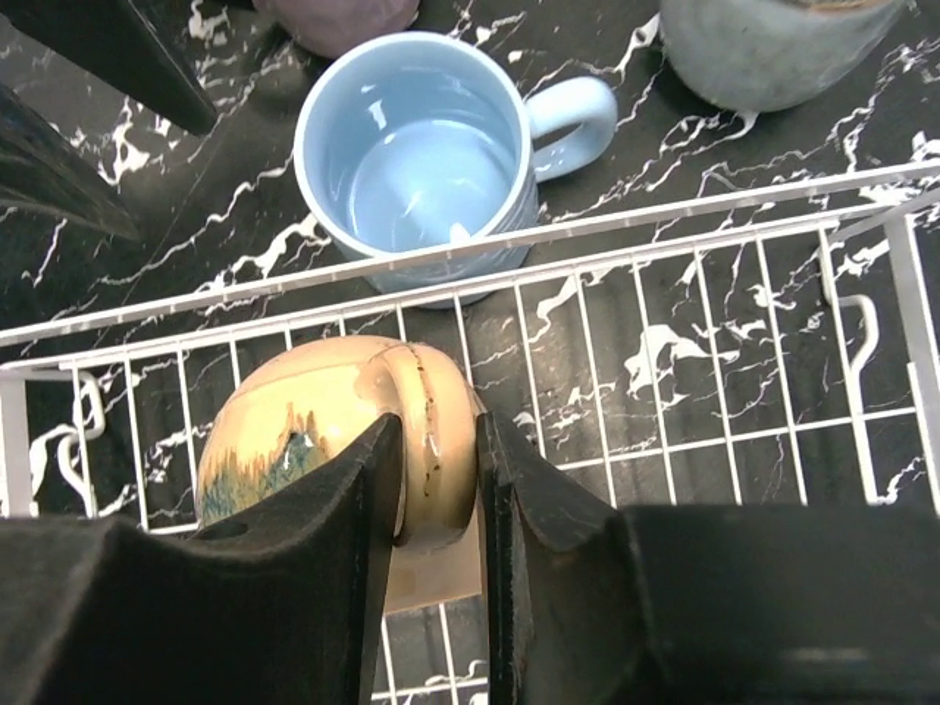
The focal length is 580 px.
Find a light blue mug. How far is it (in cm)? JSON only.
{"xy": [416, 157], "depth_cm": 29.6}
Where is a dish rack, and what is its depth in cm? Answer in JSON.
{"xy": [598, 456], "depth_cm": 29.1}
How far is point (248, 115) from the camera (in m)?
0.313
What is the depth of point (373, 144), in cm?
28.8
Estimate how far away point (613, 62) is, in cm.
30.0
